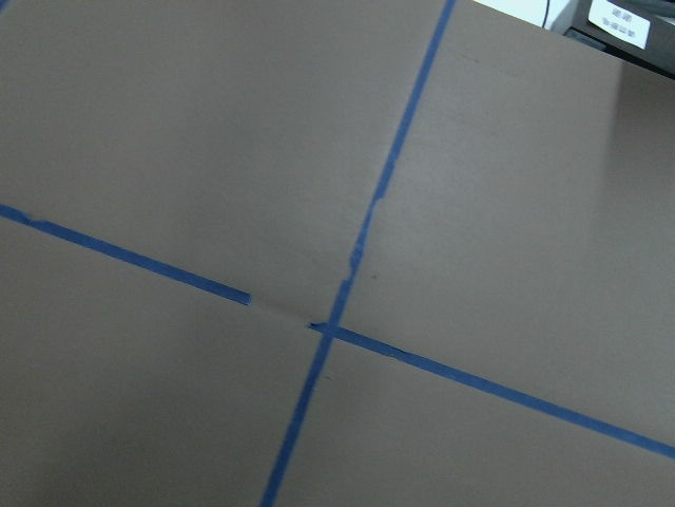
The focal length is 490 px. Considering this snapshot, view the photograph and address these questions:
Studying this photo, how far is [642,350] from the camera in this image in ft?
1.474

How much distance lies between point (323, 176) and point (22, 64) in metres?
0.290

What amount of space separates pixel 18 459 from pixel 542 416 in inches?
16.21

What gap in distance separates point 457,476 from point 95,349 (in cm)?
30.4

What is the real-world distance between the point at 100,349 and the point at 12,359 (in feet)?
0.208

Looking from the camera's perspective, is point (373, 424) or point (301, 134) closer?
point (373, 424)

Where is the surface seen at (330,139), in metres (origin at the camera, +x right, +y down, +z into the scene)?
(-0.008, -0.106, 0.464)

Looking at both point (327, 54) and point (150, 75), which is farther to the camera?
point (327, 54)

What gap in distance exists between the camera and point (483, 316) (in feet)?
1.428

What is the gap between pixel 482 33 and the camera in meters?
0.530

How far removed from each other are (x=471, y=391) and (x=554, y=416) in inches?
2.98

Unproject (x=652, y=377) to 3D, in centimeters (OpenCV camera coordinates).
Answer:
(28.6, 11.5, 44.3)

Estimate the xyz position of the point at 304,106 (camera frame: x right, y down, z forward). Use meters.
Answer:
(-0.033, -0.140, 0.471)

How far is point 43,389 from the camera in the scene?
14.42 inches

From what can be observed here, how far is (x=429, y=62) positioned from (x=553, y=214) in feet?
0.656

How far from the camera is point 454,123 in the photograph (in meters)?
0.491

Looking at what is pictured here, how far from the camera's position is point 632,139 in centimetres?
51.8

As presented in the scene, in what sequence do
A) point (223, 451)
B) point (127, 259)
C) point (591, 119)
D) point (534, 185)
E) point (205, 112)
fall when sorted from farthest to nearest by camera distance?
point (591, 119)
point (534, 185)
point (205, 112)
point (127, 259)
point (223, 451)

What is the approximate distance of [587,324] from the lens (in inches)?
17.64

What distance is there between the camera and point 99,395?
37.1cm

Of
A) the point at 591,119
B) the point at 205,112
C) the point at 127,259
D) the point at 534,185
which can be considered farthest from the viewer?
the point at 591,119

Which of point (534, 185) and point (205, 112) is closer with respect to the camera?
point (205, 112)

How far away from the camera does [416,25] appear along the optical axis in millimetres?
520
